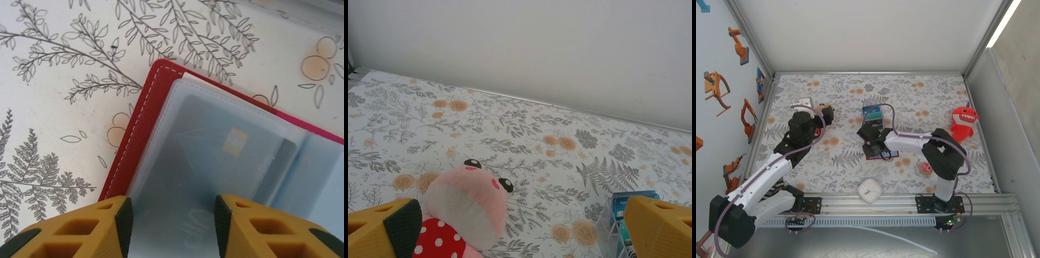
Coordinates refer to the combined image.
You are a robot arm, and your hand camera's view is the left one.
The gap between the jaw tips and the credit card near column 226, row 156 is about 32mm.
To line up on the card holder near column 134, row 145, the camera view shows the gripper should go up.
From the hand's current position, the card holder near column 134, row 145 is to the left.
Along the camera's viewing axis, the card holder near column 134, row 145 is 97mm out.
